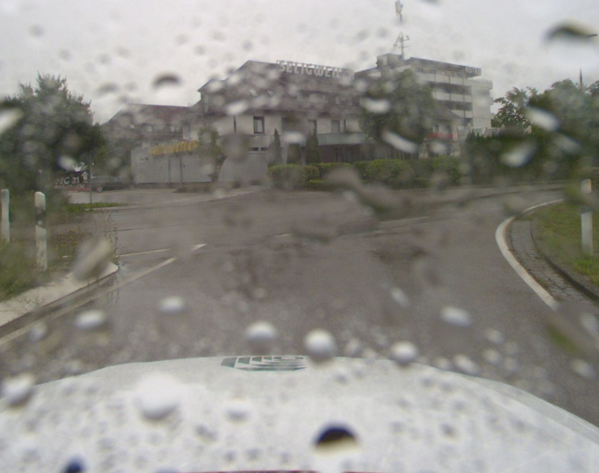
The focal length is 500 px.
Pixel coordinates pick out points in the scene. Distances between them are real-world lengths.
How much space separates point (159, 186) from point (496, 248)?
132ft

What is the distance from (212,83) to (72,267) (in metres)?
42.3

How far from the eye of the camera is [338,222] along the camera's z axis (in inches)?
501

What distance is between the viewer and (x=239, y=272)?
7.36m

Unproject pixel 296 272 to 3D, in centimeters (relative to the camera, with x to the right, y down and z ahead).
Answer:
(-7, 48, 730)

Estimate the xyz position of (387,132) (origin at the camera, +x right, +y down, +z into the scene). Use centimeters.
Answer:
(560, -673, 3283)

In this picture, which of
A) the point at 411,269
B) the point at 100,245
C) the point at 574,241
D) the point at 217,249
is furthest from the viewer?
the point at 217,249

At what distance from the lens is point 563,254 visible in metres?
7.58

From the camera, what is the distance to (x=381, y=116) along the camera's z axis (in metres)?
31.9

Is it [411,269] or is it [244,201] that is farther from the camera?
[244,201]

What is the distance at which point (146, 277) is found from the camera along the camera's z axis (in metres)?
7.07

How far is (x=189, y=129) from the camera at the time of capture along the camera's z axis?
45628 mm

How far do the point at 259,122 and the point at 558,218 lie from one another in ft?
120

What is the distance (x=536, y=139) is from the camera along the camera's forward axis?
3079 centimetres

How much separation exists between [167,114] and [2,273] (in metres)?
74.6

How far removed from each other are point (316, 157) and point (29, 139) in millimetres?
22061

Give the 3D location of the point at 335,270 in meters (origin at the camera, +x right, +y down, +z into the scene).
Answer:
(0.47, 0.45, 7.32)

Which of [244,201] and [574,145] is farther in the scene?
[574,145]

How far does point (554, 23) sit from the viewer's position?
5.93 metres

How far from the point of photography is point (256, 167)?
38695 millimetres

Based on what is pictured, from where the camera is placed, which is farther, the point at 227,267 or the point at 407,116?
the point at 407,116

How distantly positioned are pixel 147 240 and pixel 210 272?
3.85 m

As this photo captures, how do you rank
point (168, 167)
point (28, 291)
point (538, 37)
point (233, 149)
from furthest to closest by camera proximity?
point (168, 167), point (233, 149), point (538, 37), point (28, 291)
